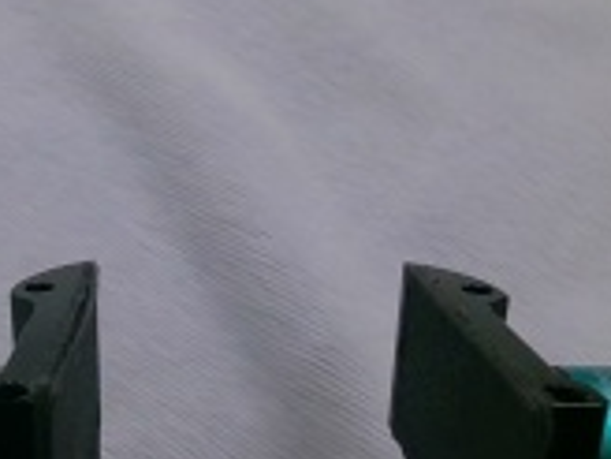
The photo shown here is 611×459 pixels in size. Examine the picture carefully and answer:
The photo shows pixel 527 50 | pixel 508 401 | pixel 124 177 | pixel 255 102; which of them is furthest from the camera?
pixel 527 50

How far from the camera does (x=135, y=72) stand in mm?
190

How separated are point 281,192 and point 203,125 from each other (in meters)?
0.025

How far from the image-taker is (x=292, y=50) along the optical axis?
205mm

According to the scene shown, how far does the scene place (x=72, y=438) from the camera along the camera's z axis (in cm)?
7.8

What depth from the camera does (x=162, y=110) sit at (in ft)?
0.603

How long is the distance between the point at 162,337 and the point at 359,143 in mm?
68

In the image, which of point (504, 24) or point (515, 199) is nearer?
point (515, 199)

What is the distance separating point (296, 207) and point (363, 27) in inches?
2.56

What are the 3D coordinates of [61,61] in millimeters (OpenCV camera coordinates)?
(-58, -40, 188)

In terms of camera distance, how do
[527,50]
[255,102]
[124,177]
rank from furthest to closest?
[527,50], [255,102], [124,177]

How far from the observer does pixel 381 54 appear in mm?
209

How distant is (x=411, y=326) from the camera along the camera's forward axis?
0.103 m

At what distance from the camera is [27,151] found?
169 millimetres

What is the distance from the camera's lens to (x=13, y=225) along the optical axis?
0.157m

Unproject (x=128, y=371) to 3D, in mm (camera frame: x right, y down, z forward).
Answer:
(-32, 25, 141)

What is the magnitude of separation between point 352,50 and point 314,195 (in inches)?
2.00

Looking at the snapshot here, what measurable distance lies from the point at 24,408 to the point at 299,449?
7.7 cm

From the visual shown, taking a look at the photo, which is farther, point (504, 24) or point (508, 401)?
point (504, 24)

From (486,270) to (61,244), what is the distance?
85 millimetres

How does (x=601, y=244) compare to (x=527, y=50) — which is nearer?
(x=601, y=244)

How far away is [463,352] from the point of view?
0.089m

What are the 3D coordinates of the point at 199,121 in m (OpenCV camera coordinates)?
(-0.025, -0.024, 0.184)
